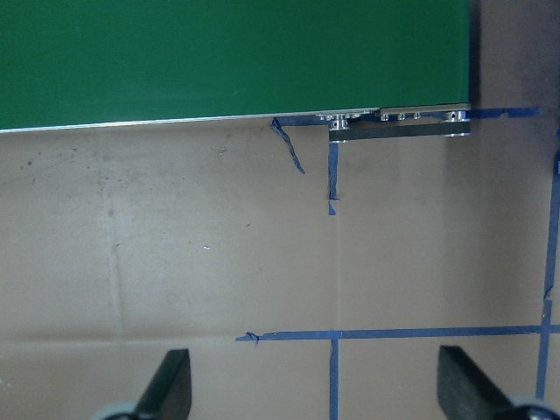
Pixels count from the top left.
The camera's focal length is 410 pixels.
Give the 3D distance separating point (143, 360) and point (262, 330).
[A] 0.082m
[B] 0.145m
B
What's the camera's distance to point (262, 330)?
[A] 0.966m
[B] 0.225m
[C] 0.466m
C
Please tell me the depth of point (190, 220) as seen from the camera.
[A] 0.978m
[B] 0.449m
B
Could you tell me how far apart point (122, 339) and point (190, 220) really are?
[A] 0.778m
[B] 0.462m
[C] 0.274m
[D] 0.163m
D
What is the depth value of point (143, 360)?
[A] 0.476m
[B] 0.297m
A
